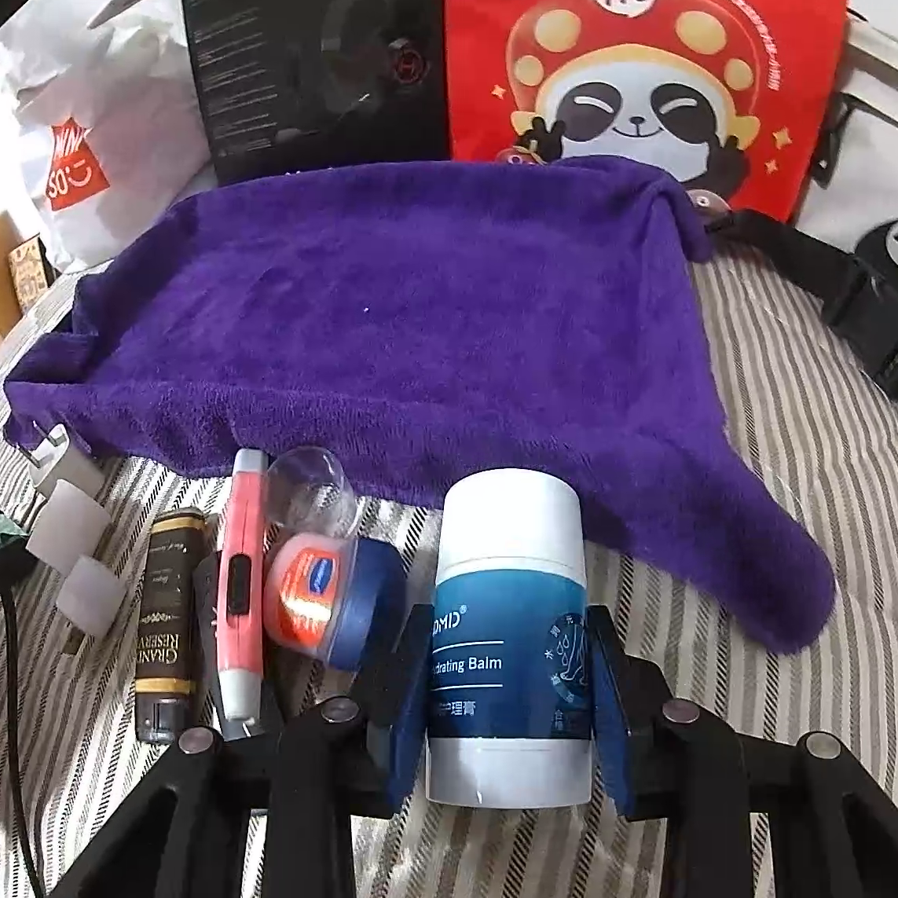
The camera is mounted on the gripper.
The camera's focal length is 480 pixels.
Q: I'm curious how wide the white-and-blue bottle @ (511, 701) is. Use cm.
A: 3.2
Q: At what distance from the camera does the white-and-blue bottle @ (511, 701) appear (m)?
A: 0.086
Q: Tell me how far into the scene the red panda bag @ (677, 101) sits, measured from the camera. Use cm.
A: 19.4
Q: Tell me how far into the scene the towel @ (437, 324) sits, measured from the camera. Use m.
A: 0.193
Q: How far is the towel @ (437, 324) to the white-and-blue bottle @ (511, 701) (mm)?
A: 157
